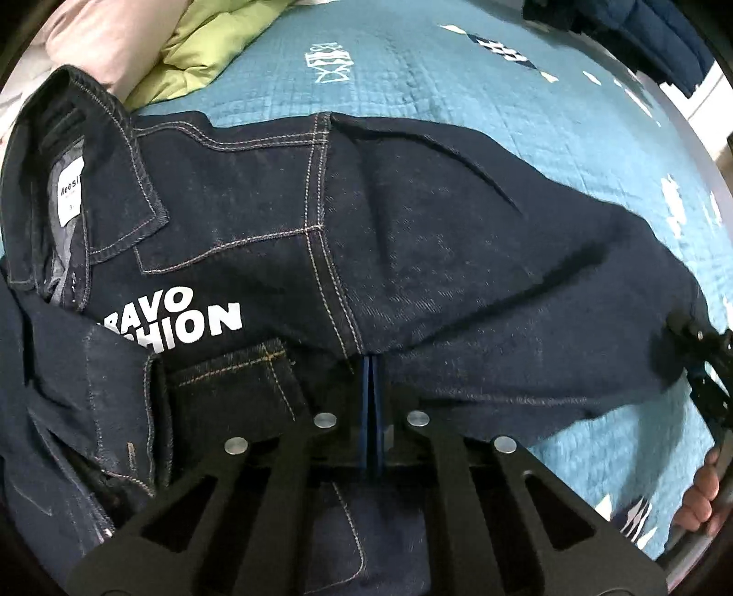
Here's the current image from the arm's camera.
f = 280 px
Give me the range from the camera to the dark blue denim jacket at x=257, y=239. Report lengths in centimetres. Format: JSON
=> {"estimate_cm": 11.9}
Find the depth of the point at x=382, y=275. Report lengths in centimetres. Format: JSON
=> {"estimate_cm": 11.7}
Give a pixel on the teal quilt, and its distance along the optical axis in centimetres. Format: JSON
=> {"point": [458, 77], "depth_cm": 18.6}
